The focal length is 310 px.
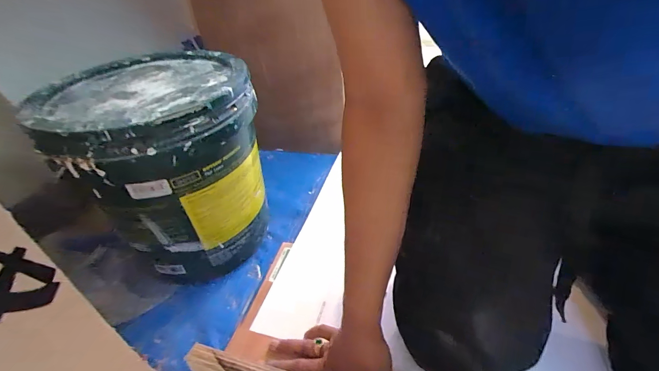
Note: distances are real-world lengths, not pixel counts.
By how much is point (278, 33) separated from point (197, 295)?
0.58 metres

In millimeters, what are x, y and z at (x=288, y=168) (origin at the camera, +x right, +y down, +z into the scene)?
(-105, -44, 816)

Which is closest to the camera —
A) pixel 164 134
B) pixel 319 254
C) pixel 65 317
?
pixel 65 317

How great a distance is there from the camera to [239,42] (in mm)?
720

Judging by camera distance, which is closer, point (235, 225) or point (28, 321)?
point (28, 321)

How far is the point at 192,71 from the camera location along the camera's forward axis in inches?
20.50

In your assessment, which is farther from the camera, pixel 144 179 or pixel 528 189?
pixel 144 179

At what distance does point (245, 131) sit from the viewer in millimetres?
494

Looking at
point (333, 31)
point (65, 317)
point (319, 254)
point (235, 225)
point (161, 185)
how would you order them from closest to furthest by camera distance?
point (333, 31) → point (65, 317) → point (161, 185) → point (235, 225) → point (319, 254)

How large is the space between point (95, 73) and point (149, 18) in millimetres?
440

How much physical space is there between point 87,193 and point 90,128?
9.9cm

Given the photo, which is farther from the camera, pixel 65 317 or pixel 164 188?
pixel 164 188

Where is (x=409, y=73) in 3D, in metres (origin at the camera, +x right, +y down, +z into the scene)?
(0.073, -0.102, 0.283)

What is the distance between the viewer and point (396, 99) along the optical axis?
292 mm

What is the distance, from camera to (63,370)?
34.5 centimetres

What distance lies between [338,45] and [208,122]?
0.21m

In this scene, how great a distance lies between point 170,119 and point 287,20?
44.3 centimetres

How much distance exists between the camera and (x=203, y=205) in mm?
469

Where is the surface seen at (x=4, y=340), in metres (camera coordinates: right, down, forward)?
(-0.278, 0.132, 0.276)

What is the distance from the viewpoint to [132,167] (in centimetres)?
37.7

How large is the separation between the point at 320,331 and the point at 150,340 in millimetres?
270

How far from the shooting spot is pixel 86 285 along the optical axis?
1.521ft

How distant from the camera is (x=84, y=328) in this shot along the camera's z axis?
34.5 cm
